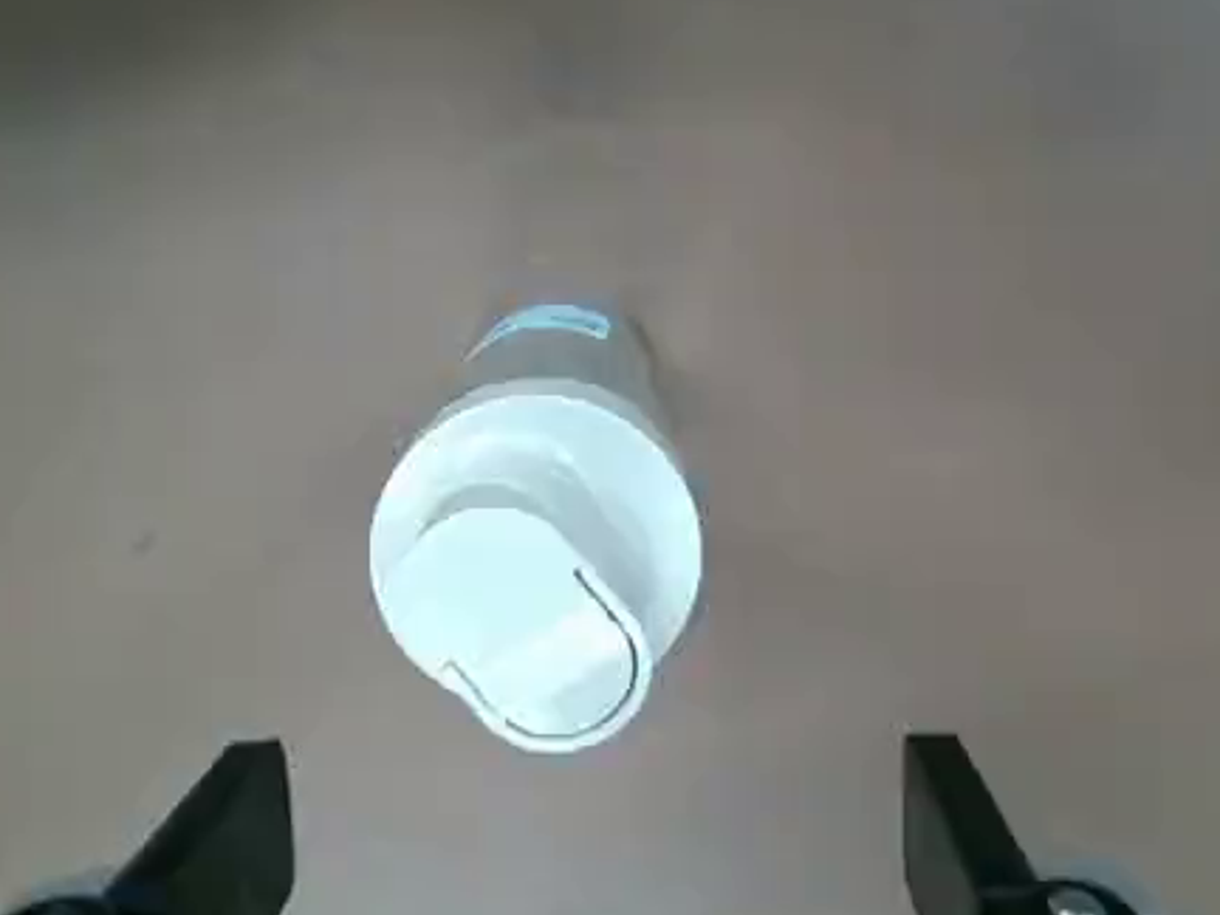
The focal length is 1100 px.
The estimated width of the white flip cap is 6 centimetres.
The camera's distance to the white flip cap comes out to 16 centimetres.
